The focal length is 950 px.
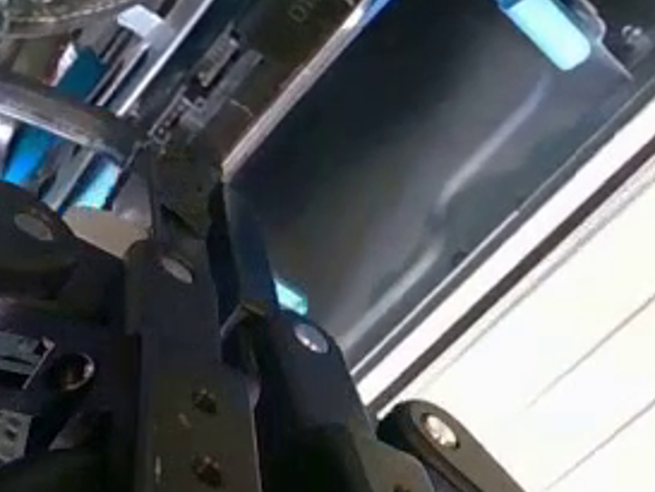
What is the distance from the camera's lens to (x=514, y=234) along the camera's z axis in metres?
0.181

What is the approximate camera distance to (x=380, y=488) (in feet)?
0.304

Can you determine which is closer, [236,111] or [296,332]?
[296,332]

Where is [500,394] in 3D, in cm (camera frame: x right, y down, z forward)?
(6.9, 6.1, 40.5)

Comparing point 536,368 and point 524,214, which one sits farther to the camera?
point 536,368

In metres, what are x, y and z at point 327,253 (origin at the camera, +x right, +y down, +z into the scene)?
(-0.001, 0.002, 0.242)

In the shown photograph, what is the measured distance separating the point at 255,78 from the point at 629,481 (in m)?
0.320

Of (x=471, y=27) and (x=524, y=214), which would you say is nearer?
(x=524, y=214)

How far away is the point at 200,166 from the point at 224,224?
0.43 inches

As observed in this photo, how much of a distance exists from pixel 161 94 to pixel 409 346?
0.222ft

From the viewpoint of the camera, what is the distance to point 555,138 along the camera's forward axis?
7.83 inches

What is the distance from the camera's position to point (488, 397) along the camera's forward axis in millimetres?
405

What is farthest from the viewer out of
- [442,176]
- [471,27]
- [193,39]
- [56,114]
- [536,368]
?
[536,368]

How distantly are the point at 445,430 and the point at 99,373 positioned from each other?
0.044 meters

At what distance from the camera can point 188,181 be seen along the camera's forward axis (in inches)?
5.61

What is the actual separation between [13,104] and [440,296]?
8.8 centimetres

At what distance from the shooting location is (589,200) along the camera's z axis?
17.9 cm

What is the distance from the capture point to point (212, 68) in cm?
17.6

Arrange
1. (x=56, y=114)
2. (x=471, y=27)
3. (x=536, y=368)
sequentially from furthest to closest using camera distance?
(x=536, y=368)
(x=471, y=27)
(x=56, y=114)

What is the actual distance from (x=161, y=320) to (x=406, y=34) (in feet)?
0.667

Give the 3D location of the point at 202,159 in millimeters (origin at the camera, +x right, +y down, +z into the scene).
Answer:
(-20, -14, 149)

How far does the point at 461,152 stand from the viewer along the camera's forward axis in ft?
0.735

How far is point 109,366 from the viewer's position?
0.096m
